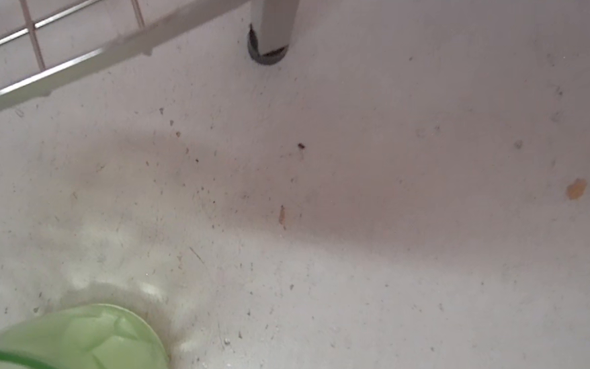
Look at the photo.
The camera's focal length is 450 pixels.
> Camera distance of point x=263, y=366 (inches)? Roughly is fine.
7 inches
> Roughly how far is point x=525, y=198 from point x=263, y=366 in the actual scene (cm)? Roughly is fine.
12 centimetres
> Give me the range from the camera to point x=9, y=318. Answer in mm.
172 millimetres
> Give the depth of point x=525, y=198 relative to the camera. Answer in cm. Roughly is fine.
20 centimetres
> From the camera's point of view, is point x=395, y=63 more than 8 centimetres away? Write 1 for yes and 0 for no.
1
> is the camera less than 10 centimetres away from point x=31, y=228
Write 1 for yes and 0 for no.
0
